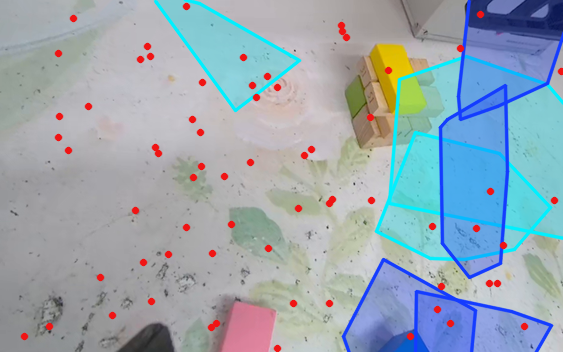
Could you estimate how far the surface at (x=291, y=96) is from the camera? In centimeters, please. About 38.6 centimeters
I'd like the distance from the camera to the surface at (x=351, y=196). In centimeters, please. About 36.5 centimeters
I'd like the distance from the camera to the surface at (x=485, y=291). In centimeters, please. About 36.5 centimeters
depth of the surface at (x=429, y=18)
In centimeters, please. About 45.5 centimeters
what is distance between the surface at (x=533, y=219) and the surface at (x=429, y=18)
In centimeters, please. About 24.7 centimeters
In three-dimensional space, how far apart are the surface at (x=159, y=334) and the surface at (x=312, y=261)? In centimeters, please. About 23.7 centimeters
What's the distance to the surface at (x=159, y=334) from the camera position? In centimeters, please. About 10.3 centimeters
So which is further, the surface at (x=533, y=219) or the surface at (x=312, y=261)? The surface at (x=533, y=219)
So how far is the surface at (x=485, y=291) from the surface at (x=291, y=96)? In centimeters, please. About 24.4 centimeters
